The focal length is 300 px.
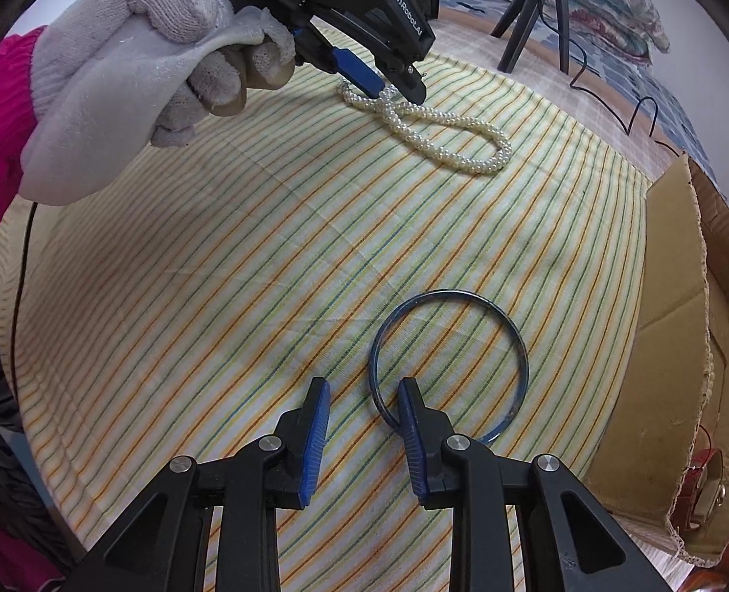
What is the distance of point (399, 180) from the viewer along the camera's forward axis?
15.1cm

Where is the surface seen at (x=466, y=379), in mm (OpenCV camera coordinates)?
(42, 34, 116)

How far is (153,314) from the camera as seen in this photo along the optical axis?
0.415 feet

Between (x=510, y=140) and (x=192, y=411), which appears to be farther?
(x=510, y=140)

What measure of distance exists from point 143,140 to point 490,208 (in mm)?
166

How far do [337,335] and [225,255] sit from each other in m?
0.07

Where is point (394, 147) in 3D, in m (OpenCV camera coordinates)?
(0.018, -0.087, 0.161)

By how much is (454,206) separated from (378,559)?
170mm

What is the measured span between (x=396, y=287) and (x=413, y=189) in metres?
0.06

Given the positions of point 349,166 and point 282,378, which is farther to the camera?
point 349,166

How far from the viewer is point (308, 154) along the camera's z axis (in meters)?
0.16

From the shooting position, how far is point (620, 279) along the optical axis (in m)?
0.13

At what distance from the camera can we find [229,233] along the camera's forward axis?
141 millimetres

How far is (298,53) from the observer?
153mm

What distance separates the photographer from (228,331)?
0.405 ft

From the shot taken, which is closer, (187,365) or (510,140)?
(187,365)

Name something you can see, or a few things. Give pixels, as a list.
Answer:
- blue bangle (522,370)
- cardboard box (673,355)

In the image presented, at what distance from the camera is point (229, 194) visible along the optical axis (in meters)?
0.15
